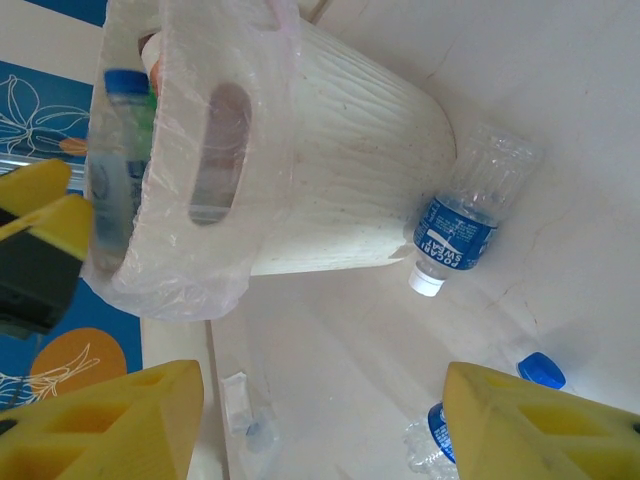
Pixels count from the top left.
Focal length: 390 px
Operator: If this photo were rotated 180 degrees, which would then sit nearer the top edge, the blue cap seen at (536,369) or the bottle seen at (454,232)?
Robot: the blue cap
Operator: Would turning the camera left reduce the error in centring the blue cap seen at (536,369)?
Robot: no
Operator: Which half of the photo should I crop off to remove the blue cap seen at (536,369), left or right?
Robot: right
